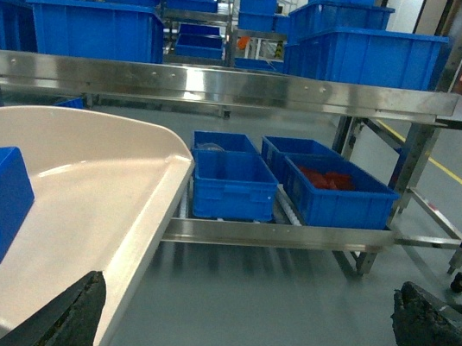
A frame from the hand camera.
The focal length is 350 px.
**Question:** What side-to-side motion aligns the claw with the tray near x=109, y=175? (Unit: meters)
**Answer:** left 0.103 meters

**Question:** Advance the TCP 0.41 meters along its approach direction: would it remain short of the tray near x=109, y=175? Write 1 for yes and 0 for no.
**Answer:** 0

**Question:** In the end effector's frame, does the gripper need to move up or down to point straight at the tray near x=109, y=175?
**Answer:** down

